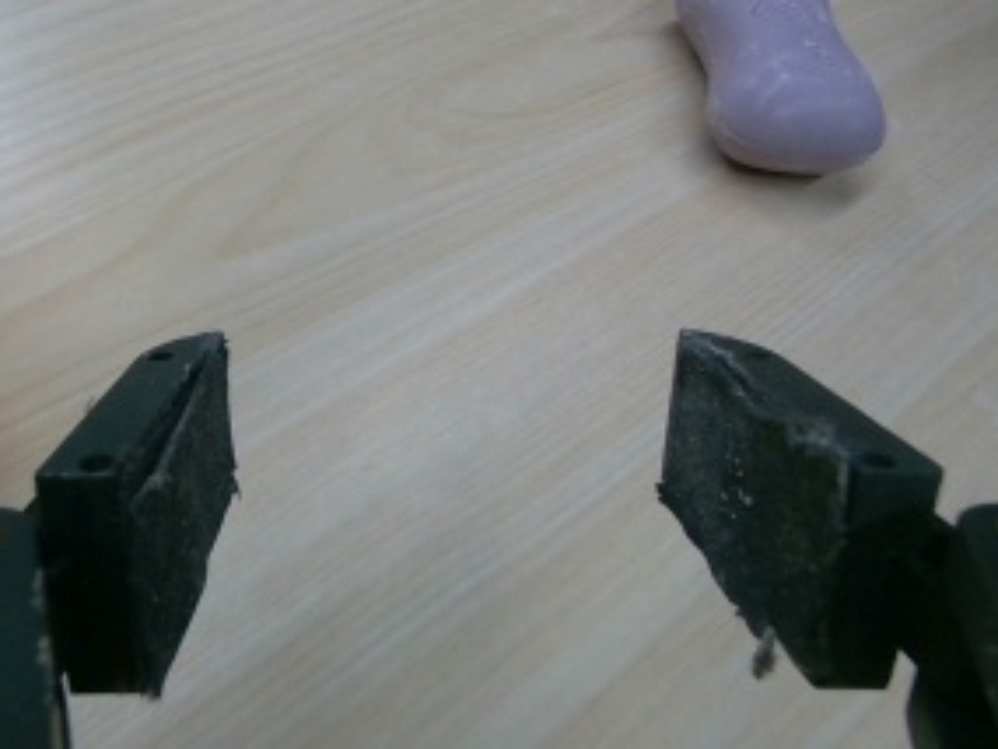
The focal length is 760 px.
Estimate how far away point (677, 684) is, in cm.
15.0
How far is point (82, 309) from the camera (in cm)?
18.3
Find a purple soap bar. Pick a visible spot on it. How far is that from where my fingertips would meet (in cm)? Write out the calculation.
Where the fingertips would meet: at (457, 379), depth: about 11.4 cm
Purple soap bar: at (796, 120), depth: about 21.2 cm
Forward = object depth - fingertip depth = 21.2 - 11.4 = 9.8 cm
Right of the fingertips: about 10.3 cm
Down from the fingertips: about -6.6 cm
Total distance = sqrt(forward^2 + right^2 + down^2) = sqrt(9.8^2 + 10.3^2 + (-6.6)^2) = 15.7 cm
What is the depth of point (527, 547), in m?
0.162
